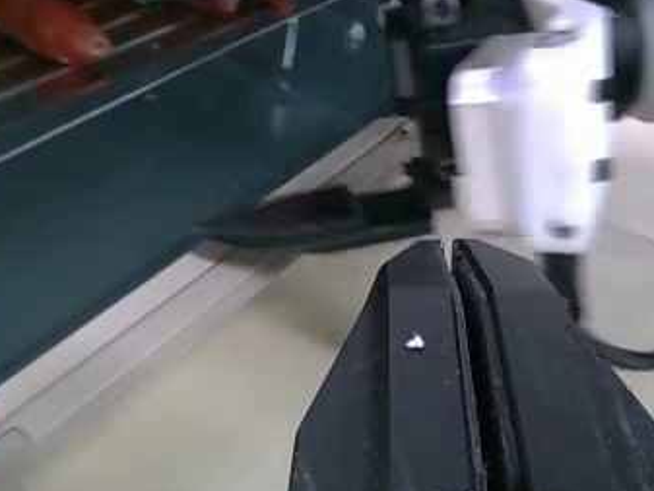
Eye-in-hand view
The extra depth of the spot at (x=136, y=470) over the spot at (x=573, y=177) is 3.0 in.
From the lens, the spot at (x=458, y=330) is about 3.0 in away.
In camera coordinates, the spot at (x=140, y=262) has a depth of 11.2 in.
The spot at (x=140, y=262) and the spot at (x=239, y=0) sit about 4.0 in from each other.
From the camera's viewpoint, the farther of the spot at (x=457, y=55) and the spot at (x=239, y=0) is the spot at (x=239, y=0).
